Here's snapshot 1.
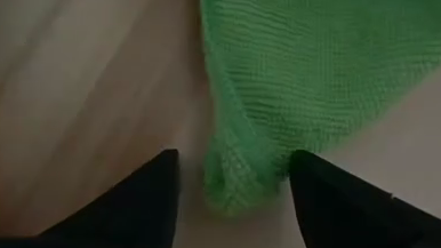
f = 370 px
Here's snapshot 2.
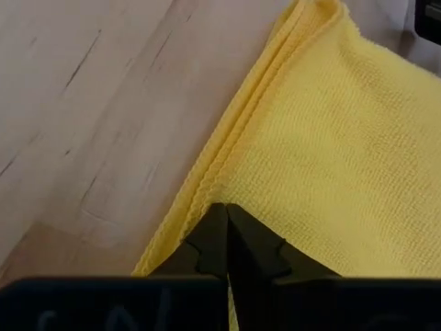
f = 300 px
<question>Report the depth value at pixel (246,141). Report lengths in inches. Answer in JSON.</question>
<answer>{"estimate_in": 4.4}</answer>
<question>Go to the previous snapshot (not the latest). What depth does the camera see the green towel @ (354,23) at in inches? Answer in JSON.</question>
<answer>{"estimate_in": 4.7}</answer>
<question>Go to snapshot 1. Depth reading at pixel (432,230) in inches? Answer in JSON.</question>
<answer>{"estimate_in": 2.5}</answer>
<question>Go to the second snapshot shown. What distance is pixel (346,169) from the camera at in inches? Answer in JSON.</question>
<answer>{"estimate_in": 5.1}</answer>
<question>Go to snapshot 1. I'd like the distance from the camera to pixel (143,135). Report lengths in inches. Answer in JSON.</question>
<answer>{"estimate_in": 4.1}</answer>
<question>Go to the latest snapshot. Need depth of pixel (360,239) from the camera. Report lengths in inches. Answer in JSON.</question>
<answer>{"estimate_in": 4.9}</answer>
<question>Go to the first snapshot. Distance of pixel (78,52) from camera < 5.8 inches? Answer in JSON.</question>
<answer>{"estimate": true}</answer>
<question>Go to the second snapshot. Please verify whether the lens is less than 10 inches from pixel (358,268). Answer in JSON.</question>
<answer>{"estimate": true}</answer>
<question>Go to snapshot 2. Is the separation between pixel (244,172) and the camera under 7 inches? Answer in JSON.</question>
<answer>{"estimate": true}</answer>
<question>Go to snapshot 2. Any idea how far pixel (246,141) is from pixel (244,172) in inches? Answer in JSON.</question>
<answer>{"estimate_in": 0.5}</answer>
